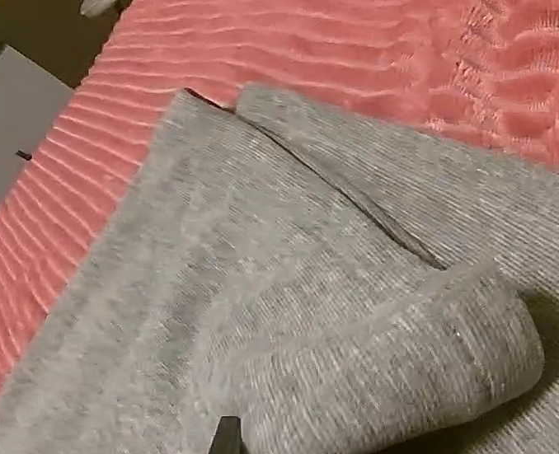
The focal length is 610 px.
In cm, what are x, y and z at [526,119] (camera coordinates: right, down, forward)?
(7.2, -3.3, 17.0)

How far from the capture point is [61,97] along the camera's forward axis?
1404 millimetres

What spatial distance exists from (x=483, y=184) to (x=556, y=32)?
0.195 feet

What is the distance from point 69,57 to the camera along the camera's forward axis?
57.48 inches

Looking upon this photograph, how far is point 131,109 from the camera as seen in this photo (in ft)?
1.29

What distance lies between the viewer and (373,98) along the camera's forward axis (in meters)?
0.22

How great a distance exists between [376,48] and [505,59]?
0.212 feet

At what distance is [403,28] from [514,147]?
8.4 centimetres

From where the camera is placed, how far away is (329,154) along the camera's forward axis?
0.20m

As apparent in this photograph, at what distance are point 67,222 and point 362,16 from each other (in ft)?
0.75

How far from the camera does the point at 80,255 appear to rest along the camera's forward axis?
1.089ft

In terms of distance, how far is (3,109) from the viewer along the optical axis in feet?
4.39

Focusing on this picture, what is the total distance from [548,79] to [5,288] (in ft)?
1.26

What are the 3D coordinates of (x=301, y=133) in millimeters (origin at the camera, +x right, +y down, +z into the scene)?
(8, -34, 223)

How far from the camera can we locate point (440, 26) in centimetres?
21.6

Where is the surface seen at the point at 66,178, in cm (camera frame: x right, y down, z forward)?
(-15.4, -3.7, 42.8)

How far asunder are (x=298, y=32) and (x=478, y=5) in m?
0.10

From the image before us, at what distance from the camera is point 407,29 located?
0.749 feet
